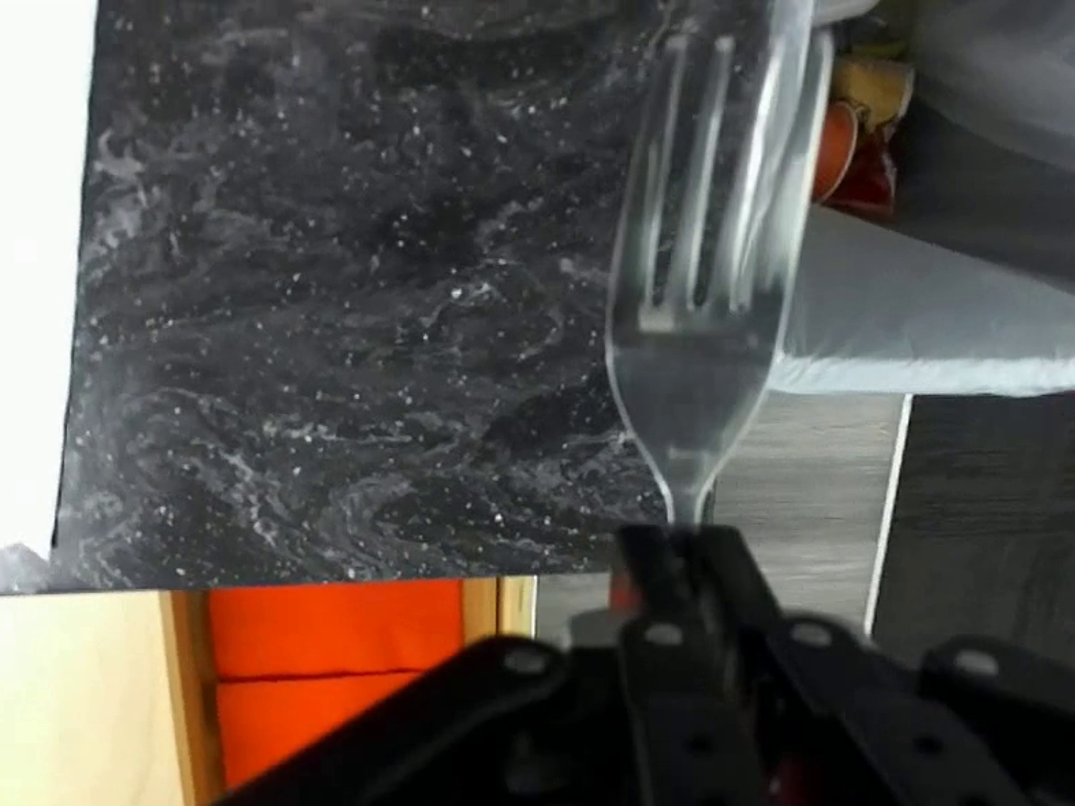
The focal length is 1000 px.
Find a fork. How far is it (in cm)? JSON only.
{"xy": [693, 343], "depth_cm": 17.2}
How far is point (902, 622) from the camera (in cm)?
155.2
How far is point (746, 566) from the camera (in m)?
0.151
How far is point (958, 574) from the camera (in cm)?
153.5
